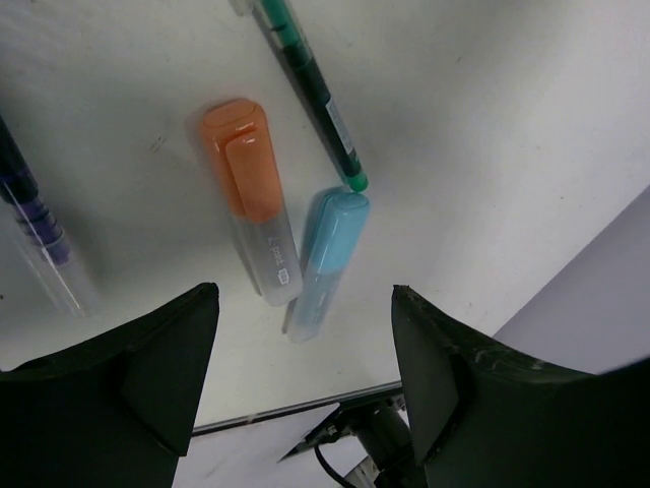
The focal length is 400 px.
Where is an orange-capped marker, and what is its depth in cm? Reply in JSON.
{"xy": [236, 136], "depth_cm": 13.1}
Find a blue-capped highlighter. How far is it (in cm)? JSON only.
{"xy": [343, 210], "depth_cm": 18.8}
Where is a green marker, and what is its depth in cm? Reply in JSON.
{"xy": [350, 170], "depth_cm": 18.2}
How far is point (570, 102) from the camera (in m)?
0.267
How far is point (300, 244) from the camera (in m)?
0.211
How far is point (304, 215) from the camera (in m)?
0.197
